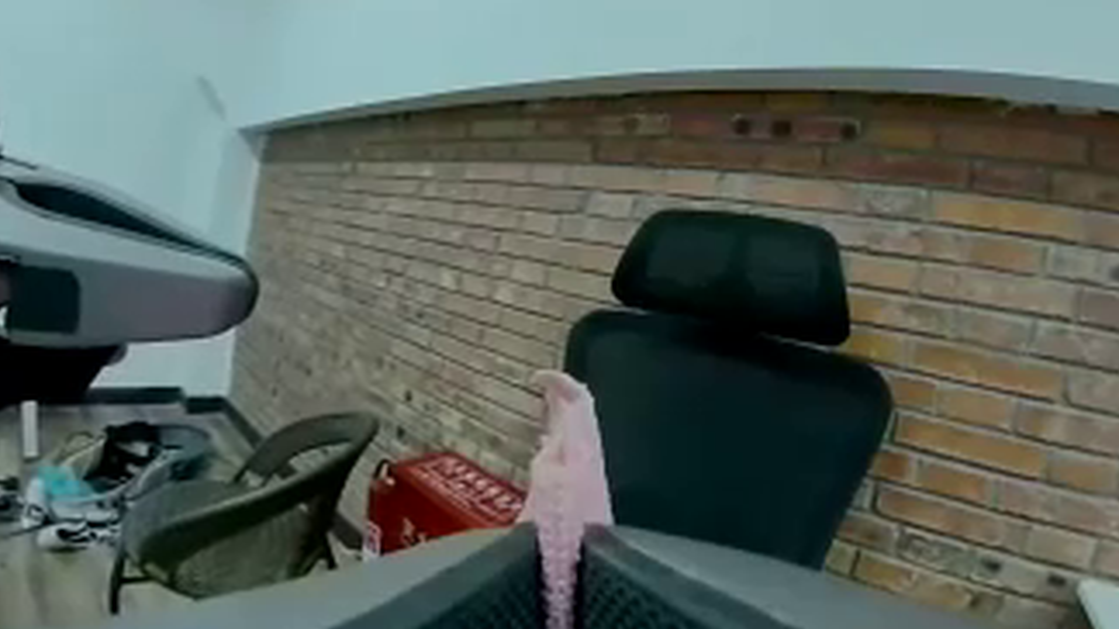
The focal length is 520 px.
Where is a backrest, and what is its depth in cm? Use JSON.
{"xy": [744, 433], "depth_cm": 79.7}
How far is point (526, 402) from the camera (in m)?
1.21
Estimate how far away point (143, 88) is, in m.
2.03
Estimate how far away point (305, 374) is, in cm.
186.9
